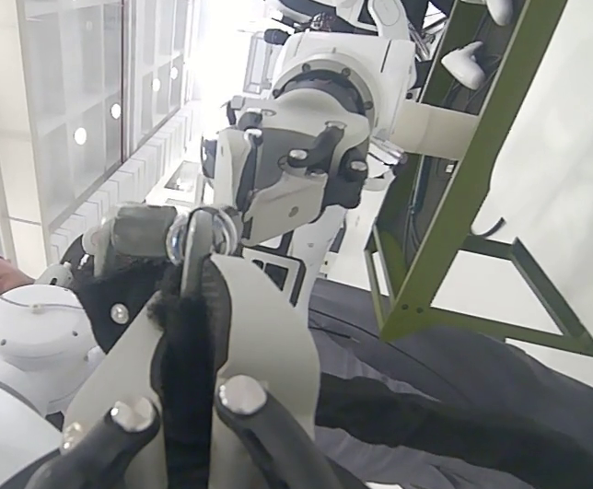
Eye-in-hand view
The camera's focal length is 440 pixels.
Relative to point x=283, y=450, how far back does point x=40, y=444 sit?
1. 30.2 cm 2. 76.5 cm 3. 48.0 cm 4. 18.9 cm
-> 4. 18.9 cm
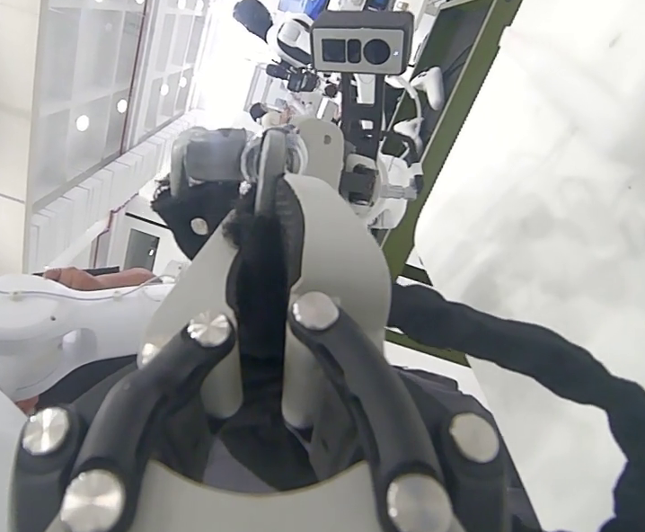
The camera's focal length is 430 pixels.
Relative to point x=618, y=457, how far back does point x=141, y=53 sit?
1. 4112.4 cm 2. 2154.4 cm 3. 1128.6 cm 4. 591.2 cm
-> 4. 591.2 cm
